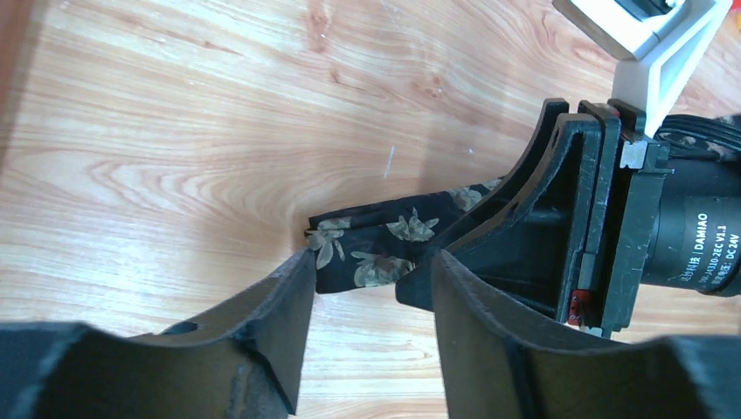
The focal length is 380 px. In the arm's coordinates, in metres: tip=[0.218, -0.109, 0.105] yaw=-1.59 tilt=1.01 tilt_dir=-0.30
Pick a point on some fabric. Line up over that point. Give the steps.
Fabric: pixel (369, 240)
Going straight down, the gripper lands at: (322, 249)
Offset right in the image ≈ 0.028 m
Offset up in the image ≈ 0.006 m
Image right, in the arm's axes = (cos(yaw), sin(yaw)) = (cos(-1.59), sin(-1.59)) = (-0.019, -1.000)
Image up, in the arm's axes = (-sin(yaw), cos(yaw)) = (1.000, -0.019)
Move = offset right × image right + offset up × image up = 0.028 × (-0.019, -1.000) + 0.006 × (1.000, -0.019) = (0.005, -0.028) m
New position = tip + move = (0.218, -0.109) + (0.005, -0.028) = (0.223, -0.137) m
Distance to move = √(0.005² + (-0.028)²) = 0.028 m
Lined up already (within 0.02 m)? 0.028 ≥ 0.02, so no
